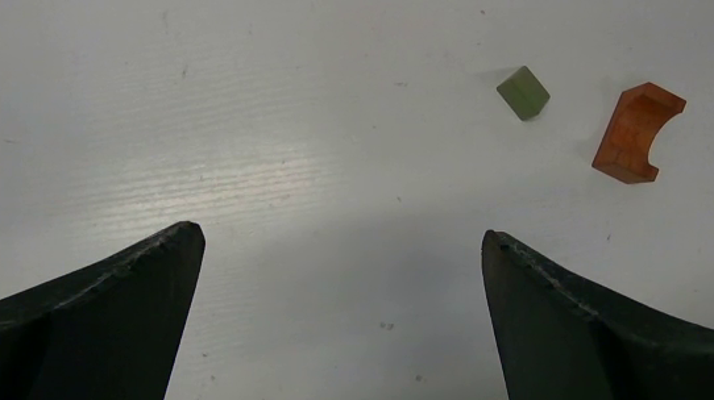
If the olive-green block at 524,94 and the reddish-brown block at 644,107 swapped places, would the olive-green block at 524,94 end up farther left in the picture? no
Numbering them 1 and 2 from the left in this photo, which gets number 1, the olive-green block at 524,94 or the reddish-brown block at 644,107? the olive-green block
